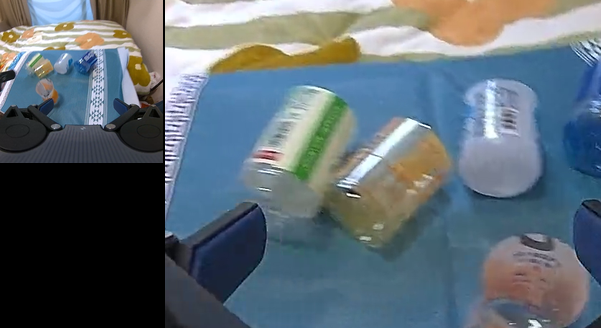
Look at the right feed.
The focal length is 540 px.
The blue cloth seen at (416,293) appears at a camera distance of 34.5 cm.
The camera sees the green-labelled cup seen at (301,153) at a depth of 36.9 cm.
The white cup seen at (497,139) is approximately 5.6 cm in width.
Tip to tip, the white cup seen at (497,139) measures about 9.2 cm.
